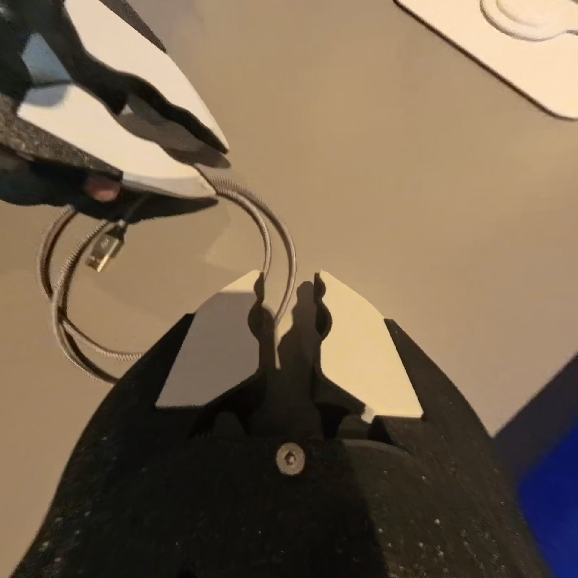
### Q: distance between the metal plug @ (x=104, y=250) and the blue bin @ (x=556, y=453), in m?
0.319m

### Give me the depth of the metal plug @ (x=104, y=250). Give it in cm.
17.1cm

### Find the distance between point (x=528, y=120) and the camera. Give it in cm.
21.1cm

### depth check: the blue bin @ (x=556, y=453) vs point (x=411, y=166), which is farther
Point (x=411, y=166)

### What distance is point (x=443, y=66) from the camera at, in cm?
22.5cm

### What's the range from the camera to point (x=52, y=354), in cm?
15.6cm

